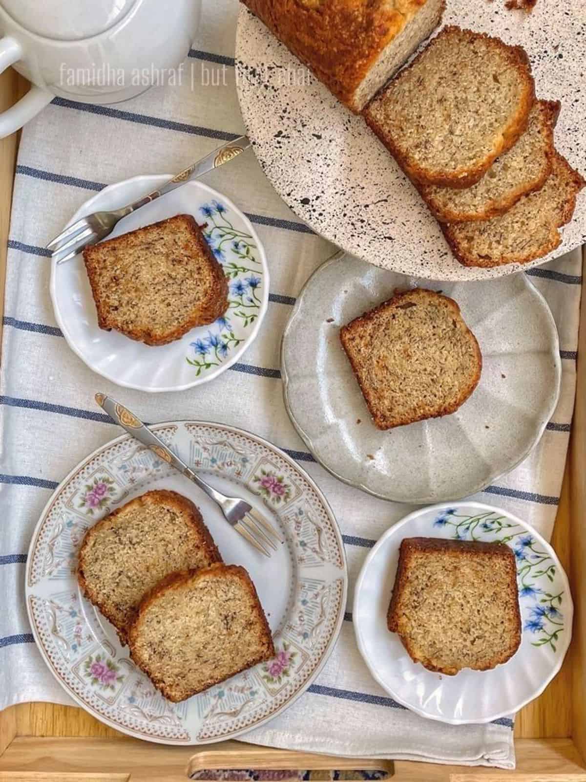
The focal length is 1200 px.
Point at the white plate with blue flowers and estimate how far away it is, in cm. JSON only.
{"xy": [468, 682], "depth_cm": 79.9}
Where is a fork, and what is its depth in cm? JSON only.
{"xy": [109, 219], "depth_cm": 78.1}
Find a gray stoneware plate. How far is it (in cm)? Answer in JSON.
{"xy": [431, 440], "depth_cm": 79.8}
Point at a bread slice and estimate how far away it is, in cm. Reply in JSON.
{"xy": [454, 108], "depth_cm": 71.6}
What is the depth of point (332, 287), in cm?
78.9
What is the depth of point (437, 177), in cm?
71.3
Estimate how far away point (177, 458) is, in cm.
78.7
